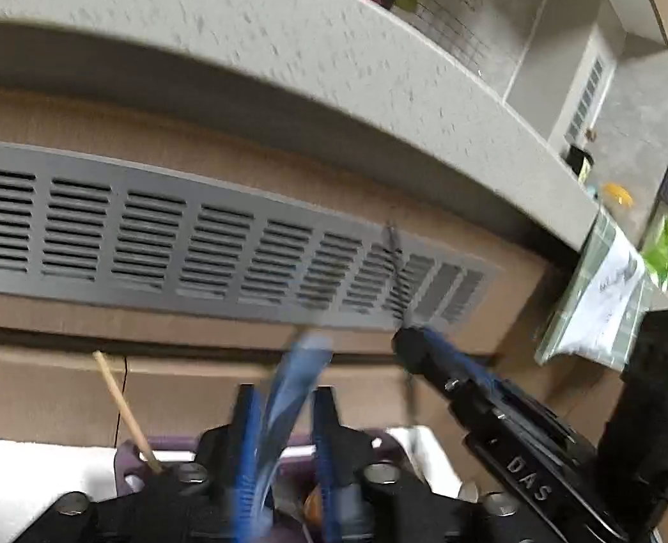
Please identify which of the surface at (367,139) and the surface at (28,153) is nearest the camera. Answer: the surface at (28,153)
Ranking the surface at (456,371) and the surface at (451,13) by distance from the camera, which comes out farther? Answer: the surface at (451,13)
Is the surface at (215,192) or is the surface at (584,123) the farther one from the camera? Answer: the surface at (584,123)
